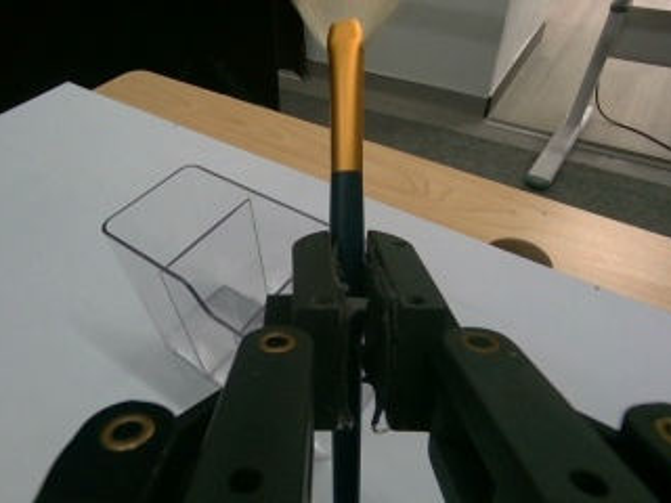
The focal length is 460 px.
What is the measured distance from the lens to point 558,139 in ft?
4.951

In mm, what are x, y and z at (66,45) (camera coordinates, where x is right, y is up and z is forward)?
(-600, 460, 967)

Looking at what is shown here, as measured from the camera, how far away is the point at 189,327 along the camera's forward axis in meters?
0.215

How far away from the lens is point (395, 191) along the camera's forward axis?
41.0cm

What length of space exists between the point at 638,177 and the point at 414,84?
784mm

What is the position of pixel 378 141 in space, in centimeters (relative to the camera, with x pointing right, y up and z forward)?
(14.5, 38.0, 158.6)

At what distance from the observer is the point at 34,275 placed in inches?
12.50

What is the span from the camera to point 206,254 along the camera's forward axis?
0.710 feet

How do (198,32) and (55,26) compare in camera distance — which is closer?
(55,26)

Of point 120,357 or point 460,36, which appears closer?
point 120,357

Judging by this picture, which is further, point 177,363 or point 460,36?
point 460,36

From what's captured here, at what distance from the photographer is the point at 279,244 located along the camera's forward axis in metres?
0.237

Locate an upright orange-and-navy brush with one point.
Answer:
(344,158)

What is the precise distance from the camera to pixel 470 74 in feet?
5.261

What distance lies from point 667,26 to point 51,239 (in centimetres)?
161.7

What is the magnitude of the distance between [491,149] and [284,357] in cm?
161.3

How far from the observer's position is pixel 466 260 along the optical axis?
322 mm

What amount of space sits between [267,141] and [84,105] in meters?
0.214
